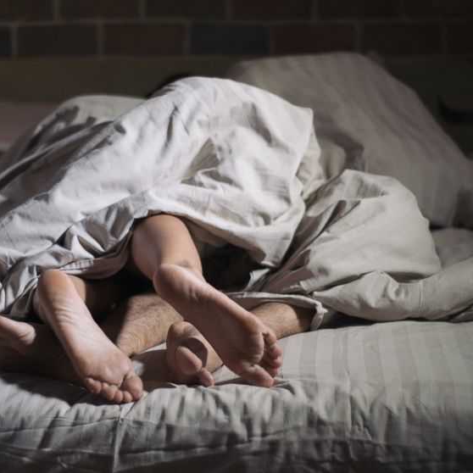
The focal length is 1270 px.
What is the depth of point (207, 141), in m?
2.365
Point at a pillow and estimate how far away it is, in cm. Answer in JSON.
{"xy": [369, 124], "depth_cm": 277.5}
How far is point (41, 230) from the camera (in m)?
2.189
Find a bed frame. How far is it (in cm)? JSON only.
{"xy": [157, 71], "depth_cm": 345.1}
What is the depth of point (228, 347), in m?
1.901
